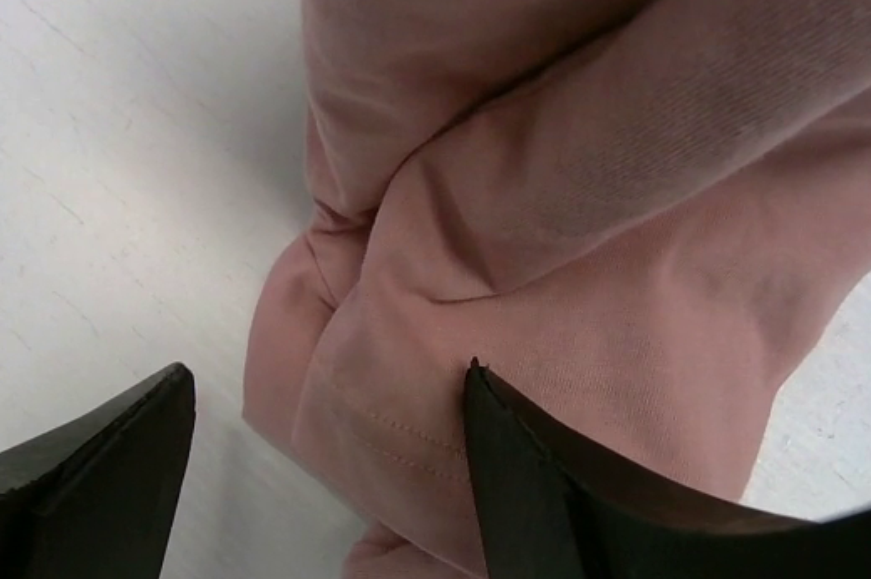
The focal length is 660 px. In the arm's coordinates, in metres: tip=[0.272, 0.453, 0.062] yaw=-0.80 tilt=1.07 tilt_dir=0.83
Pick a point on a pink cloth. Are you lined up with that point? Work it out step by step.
Pink cloth: pixel (598, 131)
Going straight down, the gripper lands at: (327, 382)
Error right in the image ≈ 0.048 m
Error up in the image ≈ 0.033 m
Image right, in the arm's axes = (cos(yaw), sin(yaw)) = (cos(-0.80), sin(-0.80)) = (0.697, -0.717)
Image up, in the arm's axes = (-sin(yaw), cos(yaw)) = (0.717, 0.697)
Move = error right × image right + error up × image up = 0.048 × (0.697, -0.717) + 0.033 × (0.717, 0.697) = (0.057, -0.011) m
New position = tip + move = (0.272, 0.453) + (0.057, -0.011) = (0.329, 0.442) m
Length of the move = √(0.057² + (-0.011)²) = 0.058 m
Lined up (within 0.02 m)? 0.058 ≥ 0.02, so no
